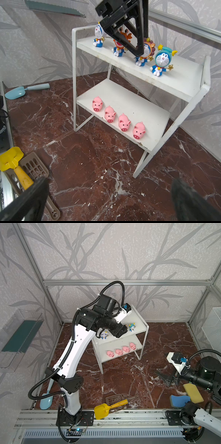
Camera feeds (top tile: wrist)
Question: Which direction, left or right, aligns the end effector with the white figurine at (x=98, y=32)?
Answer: Left!

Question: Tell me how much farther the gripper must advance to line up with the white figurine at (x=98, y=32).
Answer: Approximately 26.2 centimeters.

